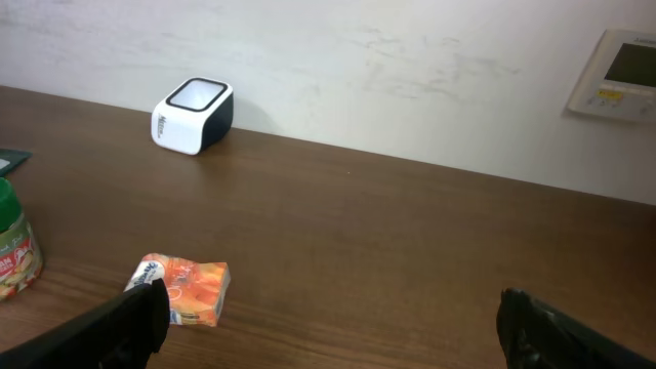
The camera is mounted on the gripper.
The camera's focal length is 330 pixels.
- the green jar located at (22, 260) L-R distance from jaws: Left by 24.6 centimeters.
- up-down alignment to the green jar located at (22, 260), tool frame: Down by 9.7 centimeters.
